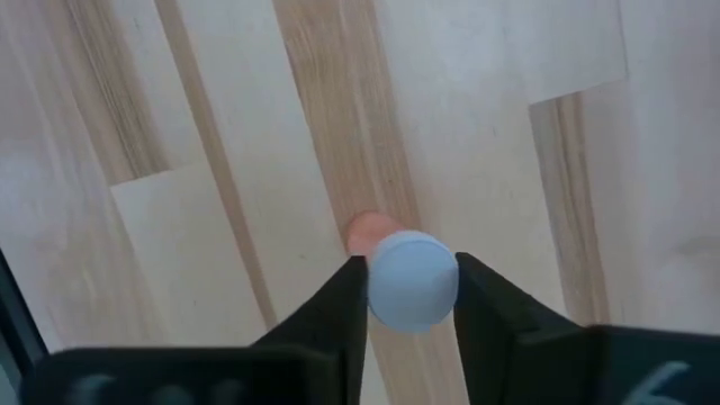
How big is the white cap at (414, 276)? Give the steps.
Physical size ≈ 2.5 cm
Opposite edges: (414, 231), (414, 331)
Apparent size = 331 - 231 = 100 px
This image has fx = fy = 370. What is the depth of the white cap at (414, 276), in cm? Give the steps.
Distance from the camera = focal length * physical size / apparent size = 370 * 2.5 / 100 = 9.2 cm
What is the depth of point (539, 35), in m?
0.148
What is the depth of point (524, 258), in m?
0.162
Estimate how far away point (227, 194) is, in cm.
15.3
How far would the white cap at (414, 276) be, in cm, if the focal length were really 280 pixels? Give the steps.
Distance from the camera = focal length * physical size / apparent size = 280 * 2.5 / 100 = 7.0 cm
